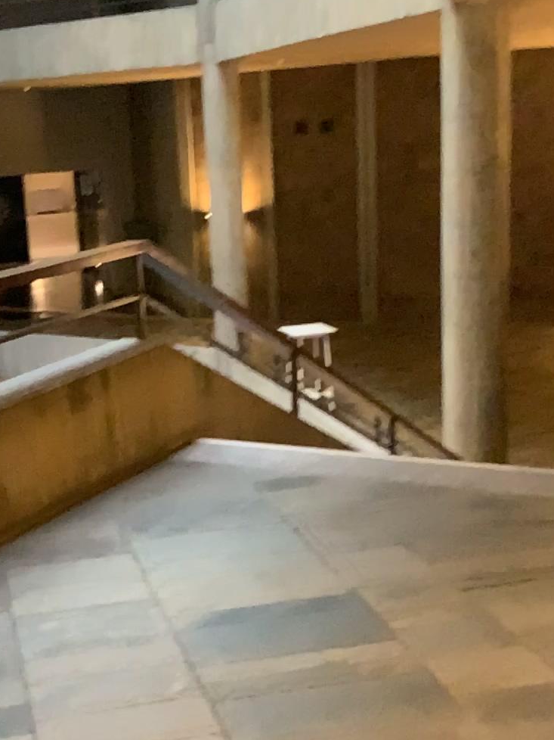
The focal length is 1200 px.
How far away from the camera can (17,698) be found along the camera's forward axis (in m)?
3.11

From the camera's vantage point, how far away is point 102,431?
4.89m

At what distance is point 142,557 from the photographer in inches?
161

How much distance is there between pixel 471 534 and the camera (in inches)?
168

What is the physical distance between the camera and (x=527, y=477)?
4.93 metres

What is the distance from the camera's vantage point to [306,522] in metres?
4.41

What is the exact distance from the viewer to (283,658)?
10.9ft

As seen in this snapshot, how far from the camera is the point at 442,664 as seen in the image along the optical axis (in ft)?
10.7

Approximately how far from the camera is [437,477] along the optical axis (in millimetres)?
4943
